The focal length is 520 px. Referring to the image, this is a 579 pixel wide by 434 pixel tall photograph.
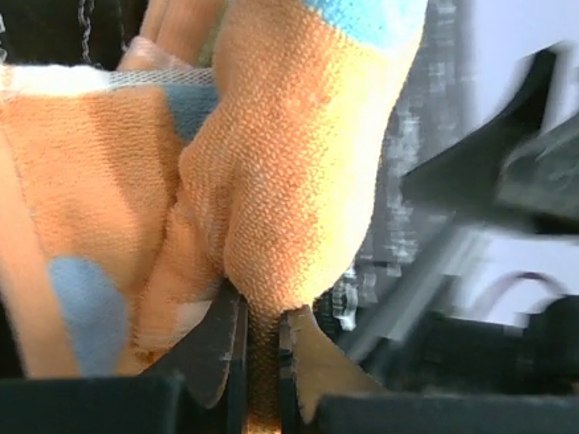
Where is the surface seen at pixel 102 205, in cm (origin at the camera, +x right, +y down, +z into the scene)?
(-4.2, -0.2, 11.3)

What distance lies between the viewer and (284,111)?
0.11 meters

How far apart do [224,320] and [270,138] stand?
41 mm

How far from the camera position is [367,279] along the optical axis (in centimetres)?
32.4

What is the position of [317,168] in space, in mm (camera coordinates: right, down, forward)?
(6, -10, 113)

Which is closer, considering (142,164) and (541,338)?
(142,164)

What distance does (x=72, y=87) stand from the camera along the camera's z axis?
0.367ft

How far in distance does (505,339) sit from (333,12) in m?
0.35

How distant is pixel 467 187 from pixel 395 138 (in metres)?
0.12

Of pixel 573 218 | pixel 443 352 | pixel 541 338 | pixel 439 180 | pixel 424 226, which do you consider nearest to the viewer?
pixel 573 218

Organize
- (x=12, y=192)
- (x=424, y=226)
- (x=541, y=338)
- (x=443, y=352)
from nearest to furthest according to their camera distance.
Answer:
1. (x=12, y=192)
2. (x=541, y=338)
3. (x=443, y=352)
4. (x=424, y=226)

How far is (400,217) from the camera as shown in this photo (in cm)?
38.1

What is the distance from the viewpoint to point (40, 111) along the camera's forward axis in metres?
0.11

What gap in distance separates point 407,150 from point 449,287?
16.1 cm

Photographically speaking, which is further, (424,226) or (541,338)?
(424,226)

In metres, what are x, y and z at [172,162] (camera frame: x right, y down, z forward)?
(-0.028, -0.013, 0.125)

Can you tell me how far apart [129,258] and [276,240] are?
0.119 ft

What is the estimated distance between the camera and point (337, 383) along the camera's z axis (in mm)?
80

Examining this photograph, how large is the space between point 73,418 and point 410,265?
0.39 meters

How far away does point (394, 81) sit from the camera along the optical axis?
4.69 inches

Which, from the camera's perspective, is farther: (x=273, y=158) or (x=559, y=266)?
(x=559, y=266)

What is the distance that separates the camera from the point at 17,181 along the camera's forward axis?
103 mm

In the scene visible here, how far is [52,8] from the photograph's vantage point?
4.76 inches
